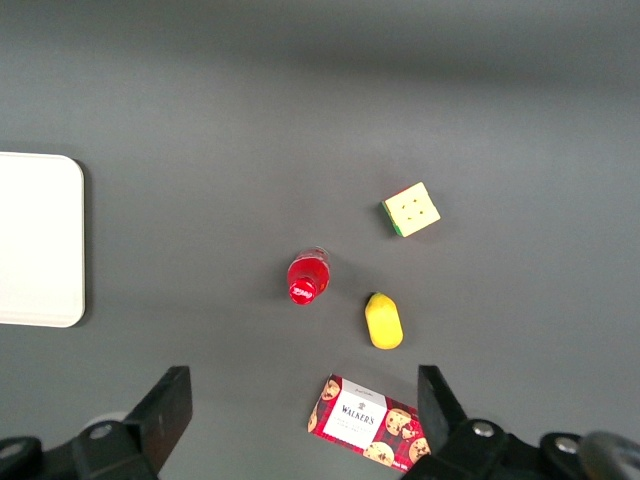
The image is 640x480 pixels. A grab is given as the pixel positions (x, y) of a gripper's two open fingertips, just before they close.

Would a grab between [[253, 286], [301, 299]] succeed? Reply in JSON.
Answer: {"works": false, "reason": "finger_hits_object"}

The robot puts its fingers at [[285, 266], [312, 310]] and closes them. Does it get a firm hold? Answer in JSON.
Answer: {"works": true}

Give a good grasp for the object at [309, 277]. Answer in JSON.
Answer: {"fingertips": [[281, 272], [328, 287]]}

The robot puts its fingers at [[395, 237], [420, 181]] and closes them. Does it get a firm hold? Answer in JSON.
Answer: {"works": true}

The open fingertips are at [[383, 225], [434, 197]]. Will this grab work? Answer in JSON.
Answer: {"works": true}

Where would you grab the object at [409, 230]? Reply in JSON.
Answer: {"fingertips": [[383, 222], [432, 197]]}

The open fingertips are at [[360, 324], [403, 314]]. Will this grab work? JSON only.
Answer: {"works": true}

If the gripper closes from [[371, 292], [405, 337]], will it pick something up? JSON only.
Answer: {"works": true}

